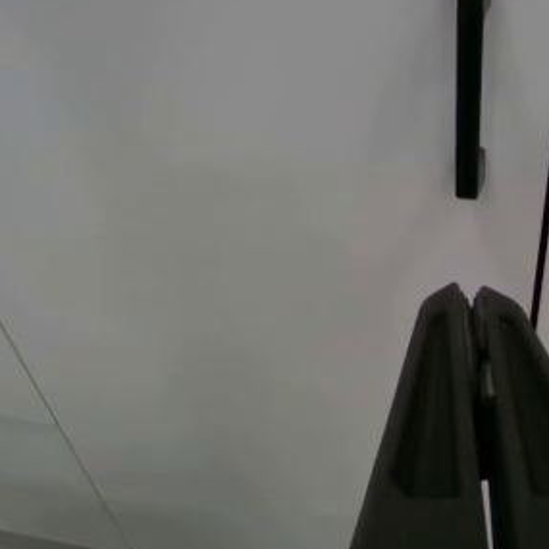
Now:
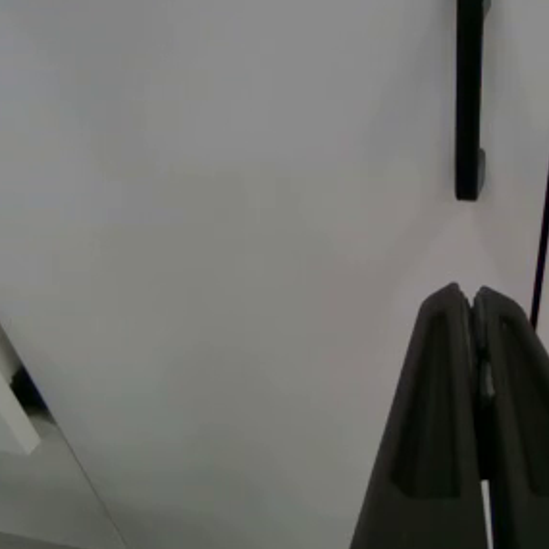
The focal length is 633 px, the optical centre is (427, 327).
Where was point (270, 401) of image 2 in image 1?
[271, 400]
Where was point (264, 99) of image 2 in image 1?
[265, 97]
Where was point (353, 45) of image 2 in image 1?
[353, 43]
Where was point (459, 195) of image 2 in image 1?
[459, 193]
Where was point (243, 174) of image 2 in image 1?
[244, 172]
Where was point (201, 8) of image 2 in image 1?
[202, 7]
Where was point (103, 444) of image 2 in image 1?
[103, 442]
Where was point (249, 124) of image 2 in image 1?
[250, 122]
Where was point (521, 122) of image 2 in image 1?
[521, 121]
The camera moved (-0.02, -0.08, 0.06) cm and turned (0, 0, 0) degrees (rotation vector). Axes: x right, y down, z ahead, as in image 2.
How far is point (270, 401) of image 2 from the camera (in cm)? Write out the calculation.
Match in image 1: (271, 400)
Lens distortion: small
Without the rotation = (271, 400) rotated by (0, 0, 0) degrees = (271, 400)
Shift in x = 271 − 270 = 1 px, too small to triangulate
Depth by eye ≈ 45.0 cm
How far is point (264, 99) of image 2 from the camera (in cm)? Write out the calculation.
Match in image 1: (265, 97)
Lens distortion: small
Without the rotation = (265, 97) rotated by (0, 0, 0) degrees = (265, 97)
Shift in y = 97 − 99 = -2 px, too small to triangulate
Depth by eye ≈ 30.4 cm
